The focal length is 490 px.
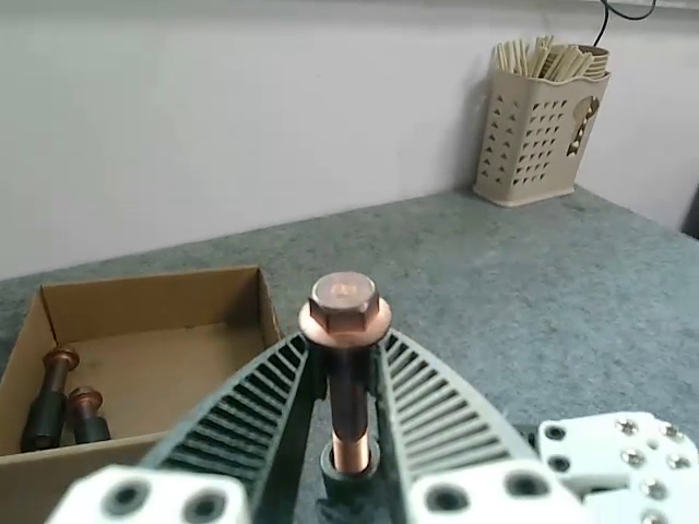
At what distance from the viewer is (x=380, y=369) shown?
0.106 m

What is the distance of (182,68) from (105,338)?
22.9 cm

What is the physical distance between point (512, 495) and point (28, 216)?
0.452 metres

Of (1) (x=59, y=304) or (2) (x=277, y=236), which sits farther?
(2) (x=277, y=236)

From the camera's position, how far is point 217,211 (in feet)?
1.642

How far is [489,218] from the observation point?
60.1 centimetres

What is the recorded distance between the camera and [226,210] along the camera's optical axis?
0.505m

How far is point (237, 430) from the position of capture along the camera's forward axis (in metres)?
0.093

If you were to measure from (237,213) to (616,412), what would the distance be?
1.249 ft

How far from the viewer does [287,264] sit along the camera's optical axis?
1.569 ft

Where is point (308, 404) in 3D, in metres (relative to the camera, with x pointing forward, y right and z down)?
(0.118, -0.010, 0.034)

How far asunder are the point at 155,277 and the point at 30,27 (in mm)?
198

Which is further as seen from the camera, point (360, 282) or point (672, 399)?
point (672, 399)

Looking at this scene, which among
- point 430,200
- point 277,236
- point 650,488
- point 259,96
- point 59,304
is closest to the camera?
point 650,488

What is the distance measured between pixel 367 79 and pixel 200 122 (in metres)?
0.180

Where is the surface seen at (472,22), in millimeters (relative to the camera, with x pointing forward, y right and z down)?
(549, 136, -267)

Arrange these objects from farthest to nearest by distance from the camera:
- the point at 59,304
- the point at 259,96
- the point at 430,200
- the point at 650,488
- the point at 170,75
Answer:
the point at 430,200 > the point at 259,96 > the point at 170,75 > the point at 59,304 > the point at 650,488

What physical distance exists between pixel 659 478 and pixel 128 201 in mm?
446

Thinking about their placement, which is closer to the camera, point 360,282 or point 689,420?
point 360,282

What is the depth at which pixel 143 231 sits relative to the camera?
0.471 m

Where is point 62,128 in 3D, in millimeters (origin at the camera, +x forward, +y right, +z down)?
(392, -227, -107)

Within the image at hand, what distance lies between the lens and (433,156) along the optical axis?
62.1 cm

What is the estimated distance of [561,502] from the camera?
0.233 ft
